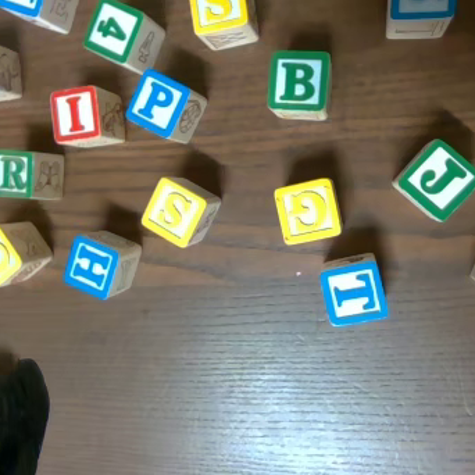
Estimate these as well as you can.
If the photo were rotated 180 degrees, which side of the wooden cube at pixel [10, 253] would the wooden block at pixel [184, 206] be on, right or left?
left

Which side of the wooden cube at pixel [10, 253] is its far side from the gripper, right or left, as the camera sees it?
left

